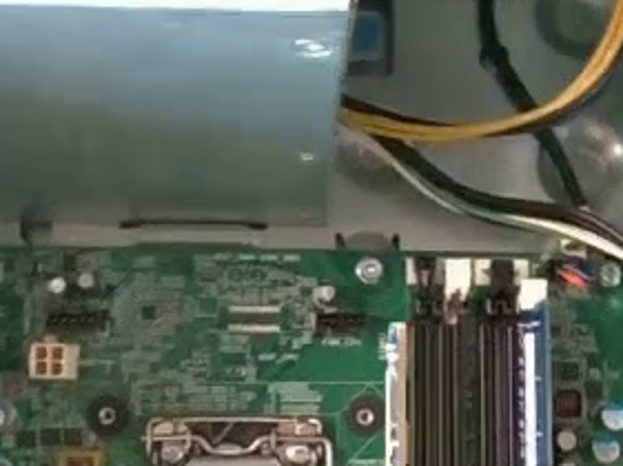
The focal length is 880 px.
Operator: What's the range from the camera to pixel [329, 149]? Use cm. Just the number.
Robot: 19.6
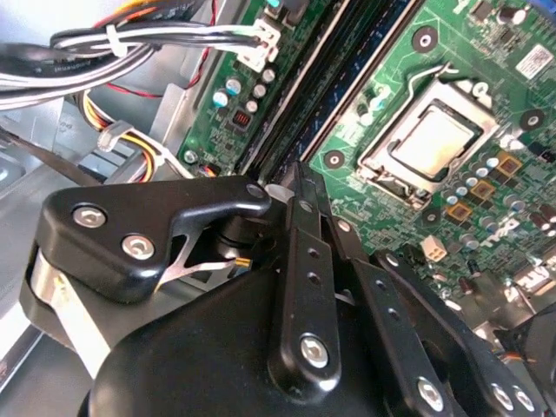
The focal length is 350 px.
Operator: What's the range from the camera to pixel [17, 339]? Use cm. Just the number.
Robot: 14.5
